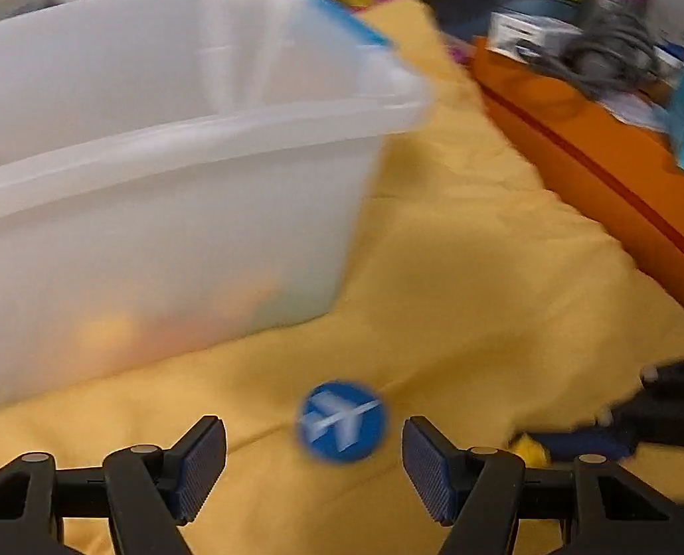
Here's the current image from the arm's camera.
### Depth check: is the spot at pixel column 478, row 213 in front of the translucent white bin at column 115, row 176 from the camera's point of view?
No.

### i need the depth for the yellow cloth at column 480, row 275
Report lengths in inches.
11.4

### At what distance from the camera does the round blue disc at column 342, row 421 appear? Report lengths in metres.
0.198

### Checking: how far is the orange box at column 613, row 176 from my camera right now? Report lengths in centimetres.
33.0

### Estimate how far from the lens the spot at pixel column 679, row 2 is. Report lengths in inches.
17.2

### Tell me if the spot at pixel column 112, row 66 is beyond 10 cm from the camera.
Yes.

